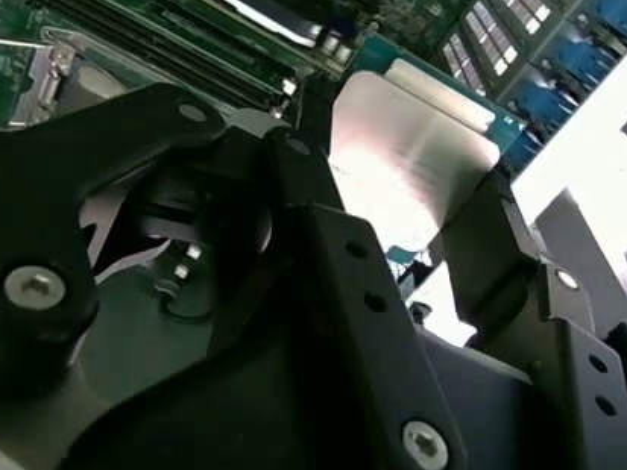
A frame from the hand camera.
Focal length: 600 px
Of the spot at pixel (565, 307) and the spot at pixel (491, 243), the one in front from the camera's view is the spot at pixel (565, 307).
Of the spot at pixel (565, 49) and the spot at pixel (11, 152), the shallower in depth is the spot at pixel (11, 152).
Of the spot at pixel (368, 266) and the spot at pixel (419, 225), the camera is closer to the spot at pixel (368, 266).
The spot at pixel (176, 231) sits 108 mm from the camera.
